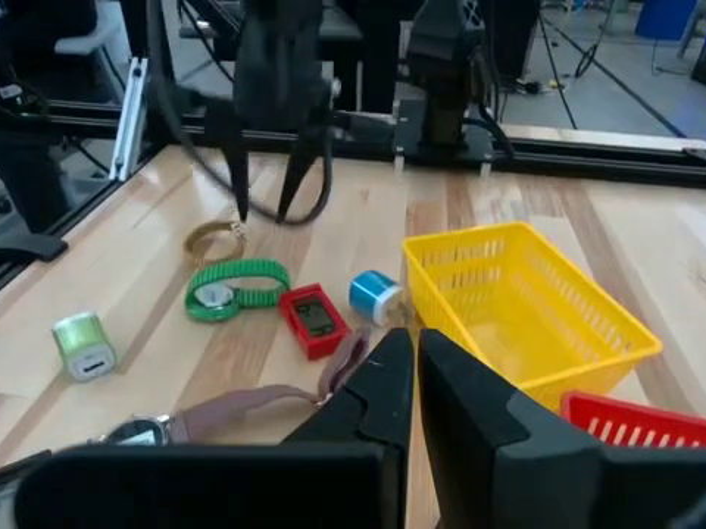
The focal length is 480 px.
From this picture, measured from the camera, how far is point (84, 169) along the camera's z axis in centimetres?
60.1

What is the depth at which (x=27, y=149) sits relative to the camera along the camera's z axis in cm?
66.6

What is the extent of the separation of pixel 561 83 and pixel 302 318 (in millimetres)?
3908

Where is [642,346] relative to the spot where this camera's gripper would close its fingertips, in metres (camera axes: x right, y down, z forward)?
(0.160, 0.030, 0.172)

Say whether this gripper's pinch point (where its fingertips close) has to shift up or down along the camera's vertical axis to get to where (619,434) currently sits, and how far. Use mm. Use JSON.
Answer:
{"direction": "down", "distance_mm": 71}

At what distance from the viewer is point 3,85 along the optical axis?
0.647 metres

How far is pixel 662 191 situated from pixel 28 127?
2.715 feet

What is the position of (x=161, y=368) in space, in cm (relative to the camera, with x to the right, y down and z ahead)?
(-13.1, 7.1, 32.9)

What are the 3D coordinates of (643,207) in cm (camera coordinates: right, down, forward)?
(33.3, -6.5, 53.2)

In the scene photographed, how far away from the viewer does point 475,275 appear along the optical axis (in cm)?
38.2

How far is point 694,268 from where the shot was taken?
0.438 meters

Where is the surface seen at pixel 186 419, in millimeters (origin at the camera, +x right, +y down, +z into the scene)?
(-98, 91, 284)

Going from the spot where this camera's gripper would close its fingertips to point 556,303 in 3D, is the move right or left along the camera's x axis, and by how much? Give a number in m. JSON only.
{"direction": "right", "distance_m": 0.137}

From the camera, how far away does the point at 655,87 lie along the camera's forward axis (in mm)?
3966

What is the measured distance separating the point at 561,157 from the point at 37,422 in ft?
1.939

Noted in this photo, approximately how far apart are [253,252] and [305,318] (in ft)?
0.377

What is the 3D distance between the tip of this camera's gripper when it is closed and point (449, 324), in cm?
19.8

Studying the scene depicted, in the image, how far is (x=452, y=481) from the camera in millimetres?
76

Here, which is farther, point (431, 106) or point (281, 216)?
point (431, 106)

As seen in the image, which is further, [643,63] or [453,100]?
[643,63]

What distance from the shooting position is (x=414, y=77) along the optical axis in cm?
56.6

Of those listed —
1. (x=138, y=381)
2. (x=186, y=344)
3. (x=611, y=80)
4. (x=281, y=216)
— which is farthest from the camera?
(x=611, y=80)

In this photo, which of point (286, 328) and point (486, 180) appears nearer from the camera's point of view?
point (286, 328)

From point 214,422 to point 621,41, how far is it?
20.818 ft

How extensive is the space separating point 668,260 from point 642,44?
592.9cm

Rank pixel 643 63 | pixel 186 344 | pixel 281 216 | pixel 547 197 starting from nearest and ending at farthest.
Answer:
pixel 186 344
pixel 281 216
pixel 547 197
pixel 643 63

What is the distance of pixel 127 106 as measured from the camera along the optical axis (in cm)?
56.5
